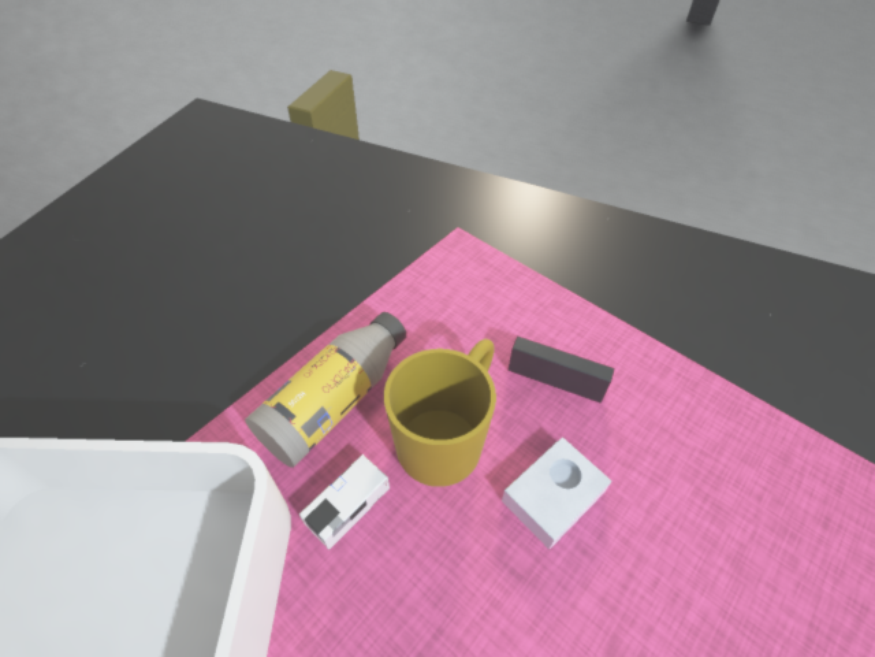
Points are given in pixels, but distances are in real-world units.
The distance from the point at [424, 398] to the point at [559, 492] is 0.118 m.
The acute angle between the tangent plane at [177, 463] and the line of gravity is 0°.
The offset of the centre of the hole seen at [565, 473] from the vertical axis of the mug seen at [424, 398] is 0.093 m.
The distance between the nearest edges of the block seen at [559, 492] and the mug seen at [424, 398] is 0.028 m.
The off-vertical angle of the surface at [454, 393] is 3°.
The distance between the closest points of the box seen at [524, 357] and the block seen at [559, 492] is 0.052 m.
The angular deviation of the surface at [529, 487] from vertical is 90°.
